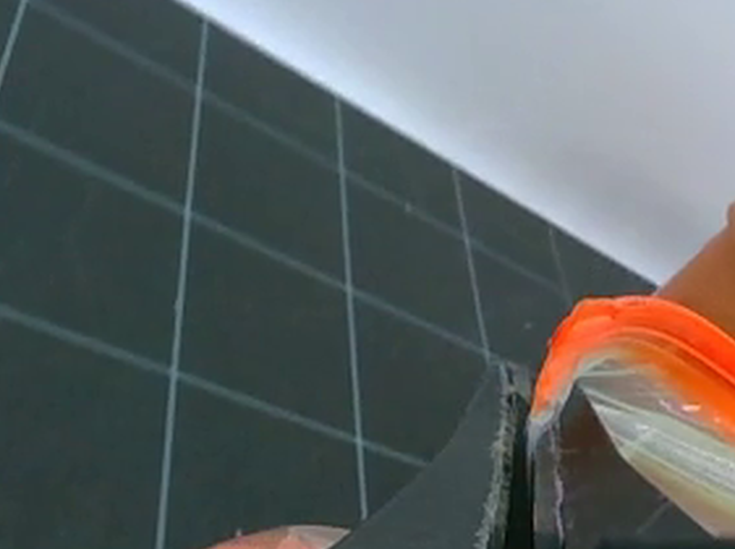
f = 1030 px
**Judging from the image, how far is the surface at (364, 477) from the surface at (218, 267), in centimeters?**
13 cm

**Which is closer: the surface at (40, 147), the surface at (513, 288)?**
the surface at (40, 147)

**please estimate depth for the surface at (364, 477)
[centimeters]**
52 cm

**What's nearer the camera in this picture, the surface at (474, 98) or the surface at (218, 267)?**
the surface at (218, 267)

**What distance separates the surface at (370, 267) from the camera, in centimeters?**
64 cm

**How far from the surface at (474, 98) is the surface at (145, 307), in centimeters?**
36 cm

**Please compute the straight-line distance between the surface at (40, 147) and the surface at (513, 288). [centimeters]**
34 cm

